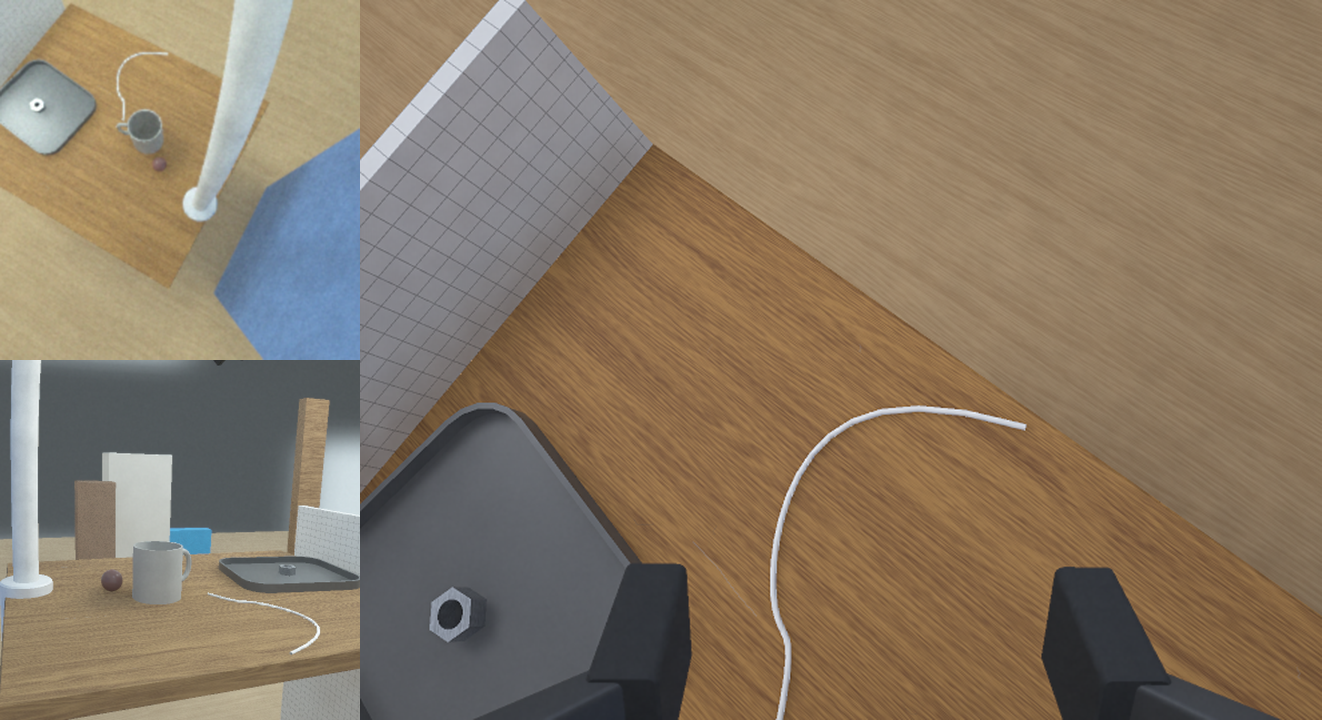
**Question:** Depth-wise, the surface at (1140,118) or the nut at (446,613): which comes first?
**Answer:** the nut at (446,613)

**Question:** Depth-wise, the tray at (494,544) or the surface at (883,25): which comes first?
**Answer:** the tray at (494,544)

**Question:** Depth-wise, the surface at (1187,273) or the surface at (672,405): which comes first?
**Answer:** the surface at (672,405)

**Question:** Depth-wise, the surface at (1202,482) or the surface at (853,174): which comes first?
**Answer:** the surface at (1202,482)

**Question:** Given 40 cm, is the surface at (446,136) nearer the camera than that? True or false?
**Answer:** false

**Question:** In the actual world, the surface at (672,405) is how far from the surface at (1140,118)?
**Answer:** 104.0 cm

